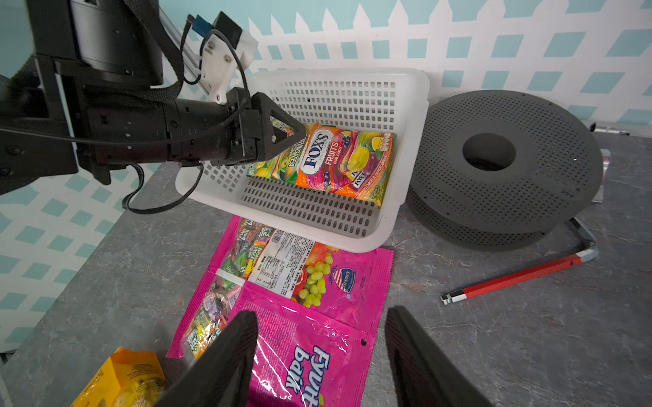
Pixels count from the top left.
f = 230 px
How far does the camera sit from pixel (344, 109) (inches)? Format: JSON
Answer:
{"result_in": 16.6}
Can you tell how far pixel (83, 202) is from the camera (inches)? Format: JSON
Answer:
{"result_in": 20.6}
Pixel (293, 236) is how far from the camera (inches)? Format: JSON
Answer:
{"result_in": 14.0}
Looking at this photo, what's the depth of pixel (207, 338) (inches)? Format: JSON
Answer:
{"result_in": 11.7}
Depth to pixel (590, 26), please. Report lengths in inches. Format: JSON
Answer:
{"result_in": 11.0}
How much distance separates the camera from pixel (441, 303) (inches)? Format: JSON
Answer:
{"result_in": 11.1}
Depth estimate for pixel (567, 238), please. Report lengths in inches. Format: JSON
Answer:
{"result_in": 10.9}
